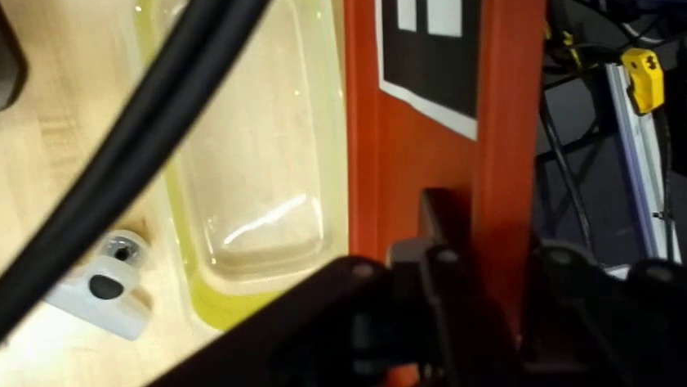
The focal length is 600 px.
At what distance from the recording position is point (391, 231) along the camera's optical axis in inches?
8.31

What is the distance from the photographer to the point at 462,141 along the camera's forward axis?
13.4 centimetres

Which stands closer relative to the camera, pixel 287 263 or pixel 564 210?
pixel 287 263

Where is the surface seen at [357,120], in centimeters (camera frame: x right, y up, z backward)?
(0.5, 2.7, -22.4)

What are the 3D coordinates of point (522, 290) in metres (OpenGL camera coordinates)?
(0.038, -0.021, -0.128)

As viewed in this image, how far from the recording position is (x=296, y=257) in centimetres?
44.3

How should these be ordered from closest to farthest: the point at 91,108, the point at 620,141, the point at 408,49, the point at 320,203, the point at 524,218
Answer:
the point at 524,218 < the point at 408,49 < the point at 91,108 < the point at 320,203 < the point at 620,141

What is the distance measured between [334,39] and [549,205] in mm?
379

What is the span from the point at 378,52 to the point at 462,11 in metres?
0.088

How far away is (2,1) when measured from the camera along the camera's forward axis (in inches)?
14.18

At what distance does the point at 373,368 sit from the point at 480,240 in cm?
3.4

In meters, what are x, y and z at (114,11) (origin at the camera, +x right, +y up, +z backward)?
(-0.141, 0.112, -0.372)

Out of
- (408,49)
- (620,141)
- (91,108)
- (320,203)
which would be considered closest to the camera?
(408,49)

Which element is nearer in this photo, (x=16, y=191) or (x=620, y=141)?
(x=16, y=191)

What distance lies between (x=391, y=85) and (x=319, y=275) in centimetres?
9.1

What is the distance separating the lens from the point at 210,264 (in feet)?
1.427

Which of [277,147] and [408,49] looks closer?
[408,49]

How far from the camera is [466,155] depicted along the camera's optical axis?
0.133 m

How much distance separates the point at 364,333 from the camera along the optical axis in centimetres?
11.7

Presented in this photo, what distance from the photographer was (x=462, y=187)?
141mm

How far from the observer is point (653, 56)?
21.73 inches

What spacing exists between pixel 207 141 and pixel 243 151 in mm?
25

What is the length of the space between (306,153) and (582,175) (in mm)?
375
